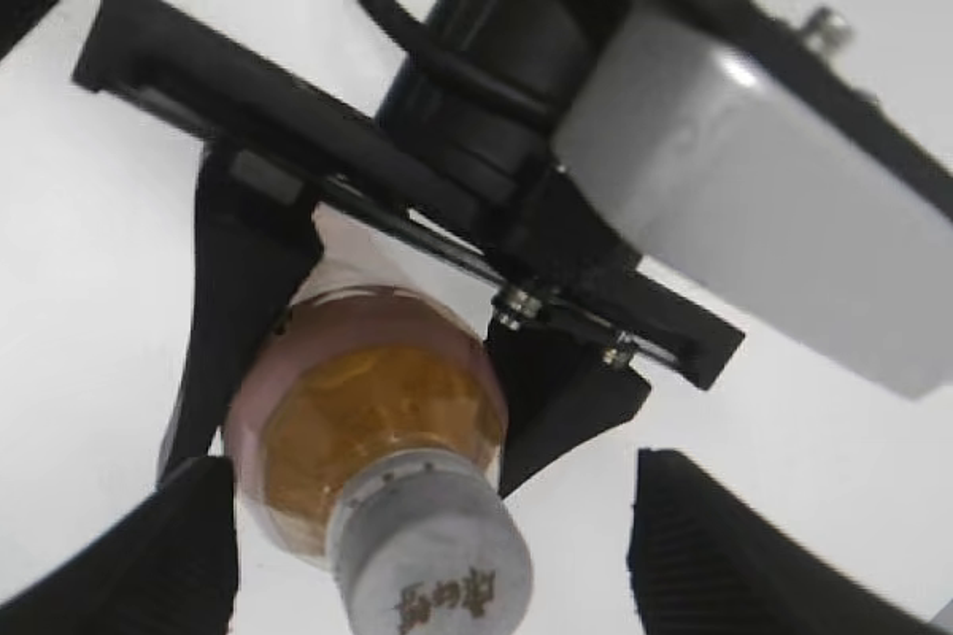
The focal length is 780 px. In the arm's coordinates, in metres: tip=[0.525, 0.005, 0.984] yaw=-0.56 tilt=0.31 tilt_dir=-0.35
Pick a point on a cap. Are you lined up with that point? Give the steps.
Cap: at (429, 554)
Going straight down, the gripper lands at: (440, 515)
Error right in the picture ≈ -0.003 m
Error up in the picture ≈ -0.002 m
Picture right, in the arm's axes = (cos(yaw), sin(yaw)) = (cos(-0.56), sin(-0.56)) = (0.847, -0.531)
Picture up, in the arm's axes = (-sin(yaw), cos(yaw)) = (0.531, 0.847)
Move = error right * picture right + error up * picture up = -0.003 * (0.847, -0.531) + (-0.002) * (0.531, 0.847) = (-0.004, 0.000) m
New position = tip + move = (0.525, 0.005) + (-0.004, 0.000) = (0.521, 0.005) m
Length of the move = sqrt((-0.004)^2 + 0.000^2) = 0.004 m
Lined up (within 0.02 m)? 0.004 < 0.02, so yes
